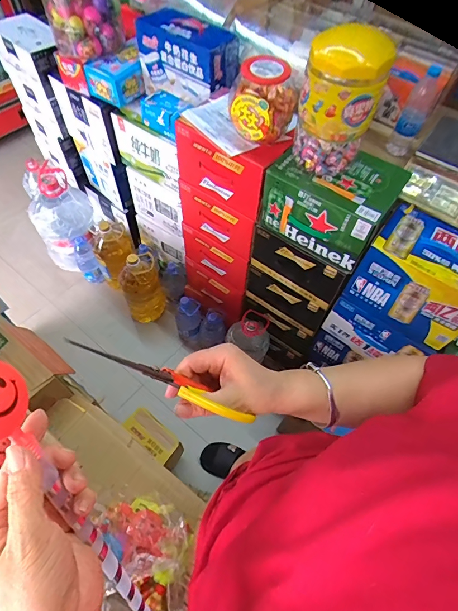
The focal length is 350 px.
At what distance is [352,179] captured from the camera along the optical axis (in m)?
0.800

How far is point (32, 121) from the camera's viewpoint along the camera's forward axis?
1564mm

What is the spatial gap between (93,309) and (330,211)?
125.4cm

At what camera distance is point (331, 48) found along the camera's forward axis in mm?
619

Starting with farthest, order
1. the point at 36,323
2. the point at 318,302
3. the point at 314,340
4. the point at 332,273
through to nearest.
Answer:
the point at 36,323, the point at 314,340, the point at 318,302, the point at 332,273

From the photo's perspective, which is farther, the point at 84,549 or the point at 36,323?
the point at 36,323

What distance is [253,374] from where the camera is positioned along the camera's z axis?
1.184 ft

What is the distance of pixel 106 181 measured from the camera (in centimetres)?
145.3

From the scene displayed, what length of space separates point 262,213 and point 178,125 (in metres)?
0.312

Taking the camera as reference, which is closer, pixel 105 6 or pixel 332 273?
pixel 332 273

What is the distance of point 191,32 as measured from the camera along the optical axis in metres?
1.006

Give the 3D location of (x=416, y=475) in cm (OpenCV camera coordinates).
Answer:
(12.2, 11.0, 23.0)

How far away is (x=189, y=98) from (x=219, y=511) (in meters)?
1.126

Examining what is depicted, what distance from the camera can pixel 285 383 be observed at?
372mm

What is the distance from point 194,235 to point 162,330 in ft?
1.832

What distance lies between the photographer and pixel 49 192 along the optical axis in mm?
1475

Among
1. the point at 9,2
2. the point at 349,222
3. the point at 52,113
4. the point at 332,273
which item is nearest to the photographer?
the point at 349,222

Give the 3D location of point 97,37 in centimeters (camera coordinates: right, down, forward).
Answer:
(-40.4, -82.5, 108.9)

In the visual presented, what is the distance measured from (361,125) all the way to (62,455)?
75.3 centimetres

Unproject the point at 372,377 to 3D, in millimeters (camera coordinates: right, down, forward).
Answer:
(161, 81, 398)

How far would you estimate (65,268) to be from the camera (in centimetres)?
174.0

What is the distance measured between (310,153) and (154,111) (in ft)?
1.899

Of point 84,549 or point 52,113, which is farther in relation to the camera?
point 52,113
